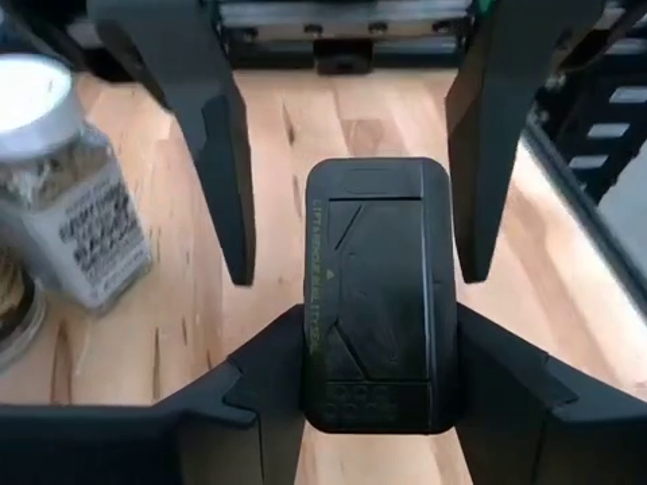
Is point column 630, row 55 in excess of 20 cm from the lens? -> yes
closest to cam between point column 116, row 317 and point column 328, row 239? -> The closer one is point column 328, row 239.
Using depth, how far is point column 219, row 283 from point column 630, row 55? In centimeters, please. -> I'd say 44.3 cm.
What distance separates point column 344, row 93 from the camera? In centimeters, please. -> 36.2 cm, roughly.
What is the depth value of point column 632, row 148? In centimeters, please. -> Maybe 48.3 cm.
What's the spatial distance between point column 157, row 200 and point column 328, row 239? In centimeters, please. -> Straight line: 20.9 cm.
quick check: point column 157, row 200 or point column 219, row 283 closer to cam? -> Point column 219, row 283 sits closer.
dist point column 344, row 93 to point column 116, row 317? In centimeters, please. -> I'd say 24.7 cm.
